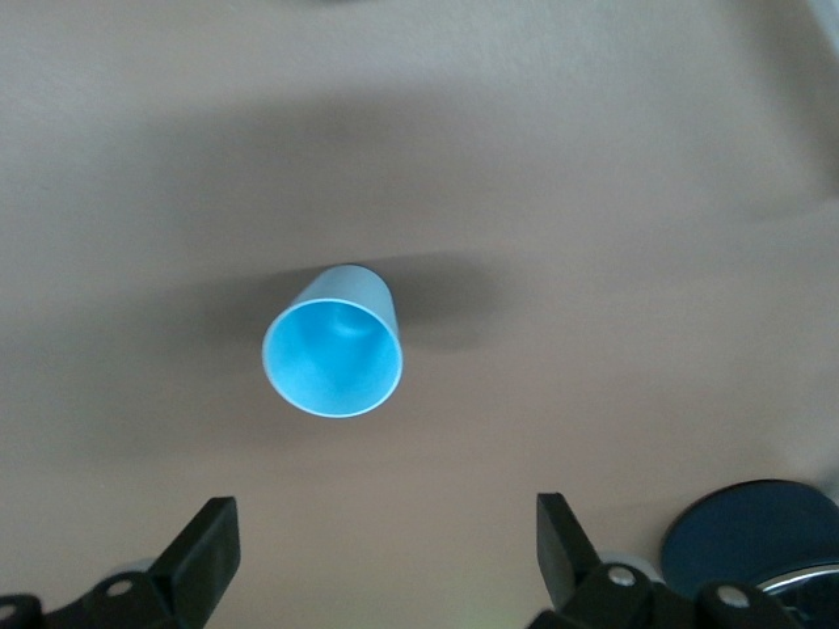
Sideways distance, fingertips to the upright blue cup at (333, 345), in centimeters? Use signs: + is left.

4.9

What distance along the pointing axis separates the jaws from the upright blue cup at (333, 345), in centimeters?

18.9

